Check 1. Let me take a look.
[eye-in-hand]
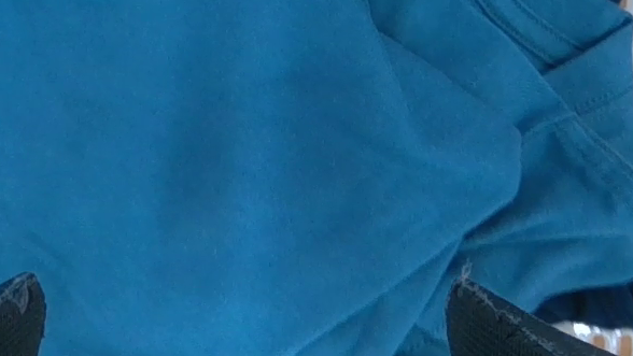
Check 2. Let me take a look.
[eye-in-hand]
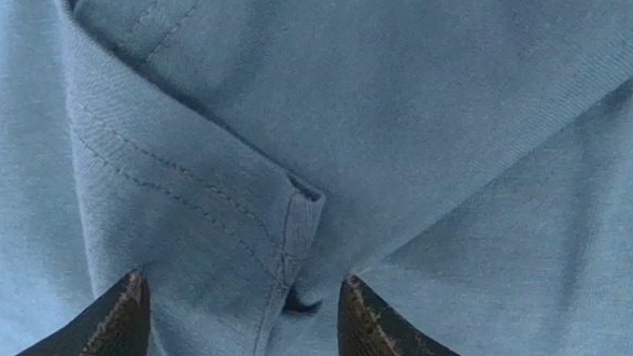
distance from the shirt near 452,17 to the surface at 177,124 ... 2 inches.
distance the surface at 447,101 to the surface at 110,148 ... 3 inches.
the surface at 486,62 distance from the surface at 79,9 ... 3 inches.
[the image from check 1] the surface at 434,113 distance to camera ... 9 inches.
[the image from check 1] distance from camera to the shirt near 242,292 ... 9 inches.
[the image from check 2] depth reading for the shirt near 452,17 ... 5 inches.
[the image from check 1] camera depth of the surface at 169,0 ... 9 inches.
